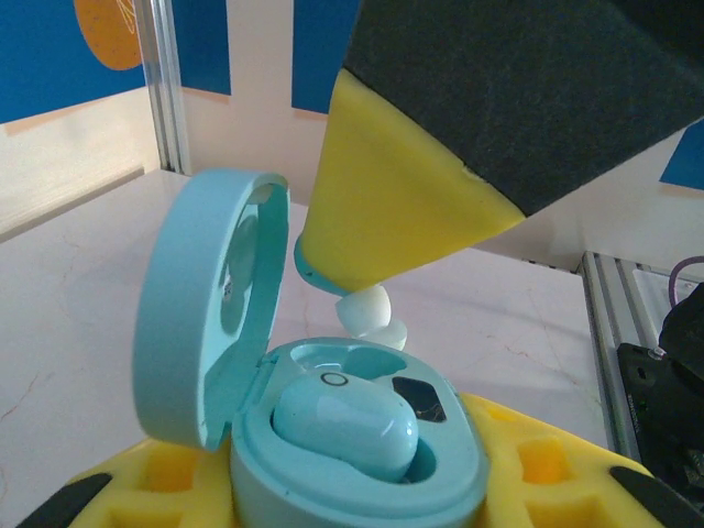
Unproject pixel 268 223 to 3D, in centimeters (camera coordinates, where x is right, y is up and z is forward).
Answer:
(-1.7, 0.8, 8.9)

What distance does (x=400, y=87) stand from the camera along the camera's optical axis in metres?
0.060

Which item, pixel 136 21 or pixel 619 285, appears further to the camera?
pixel 136 21

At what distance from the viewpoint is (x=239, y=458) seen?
5.7 cm

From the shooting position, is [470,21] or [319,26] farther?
[319,26]

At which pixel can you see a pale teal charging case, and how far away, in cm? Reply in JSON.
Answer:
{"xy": [358, 485], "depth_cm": 5.2}

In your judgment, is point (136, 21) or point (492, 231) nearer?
point (492, 231)

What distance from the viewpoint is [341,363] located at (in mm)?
95

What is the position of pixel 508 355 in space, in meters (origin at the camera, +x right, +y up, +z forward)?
(0.164, -0.097, 0.453)

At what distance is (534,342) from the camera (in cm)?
47.3

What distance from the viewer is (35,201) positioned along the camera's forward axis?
0.585 metres

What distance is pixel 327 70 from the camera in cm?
64.7

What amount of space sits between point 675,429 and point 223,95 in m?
0.742

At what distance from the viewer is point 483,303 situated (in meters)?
0.522

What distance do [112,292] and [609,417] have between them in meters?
0.525

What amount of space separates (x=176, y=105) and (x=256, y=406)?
800mm

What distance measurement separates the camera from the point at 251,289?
9.4cm

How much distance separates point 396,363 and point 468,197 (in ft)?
0.150
